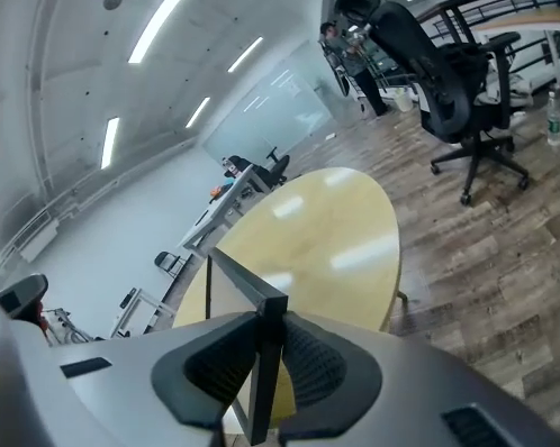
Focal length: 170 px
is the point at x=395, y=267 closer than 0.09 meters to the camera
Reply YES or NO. NO
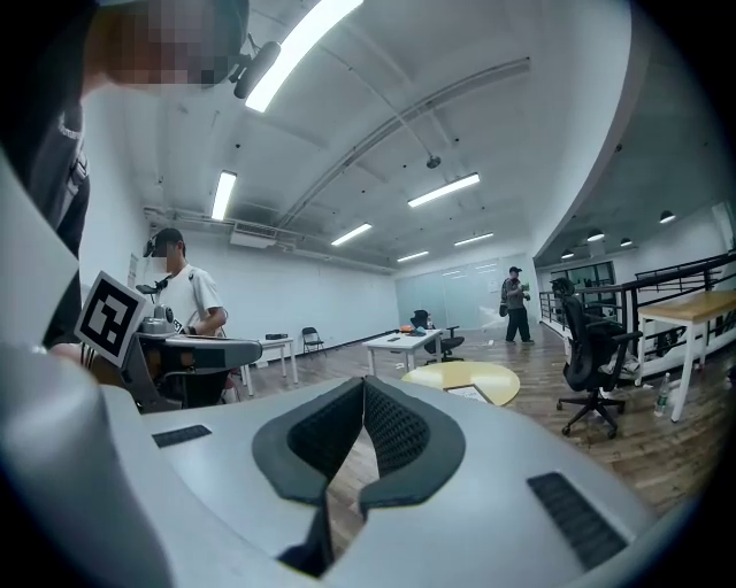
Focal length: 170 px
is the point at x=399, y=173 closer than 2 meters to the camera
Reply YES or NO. NO
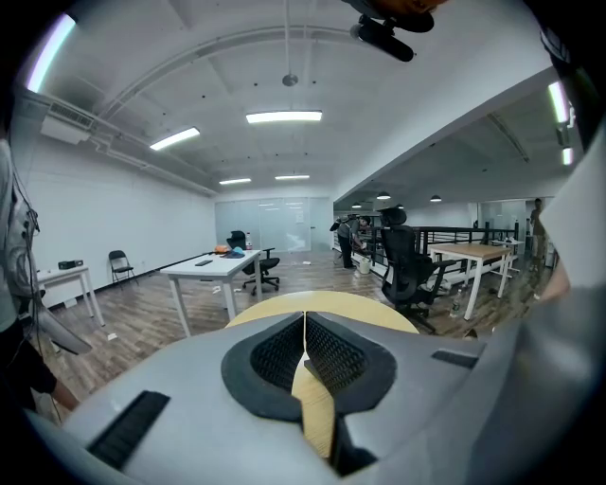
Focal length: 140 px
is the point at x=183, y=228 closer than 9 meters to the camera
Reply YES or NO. YES
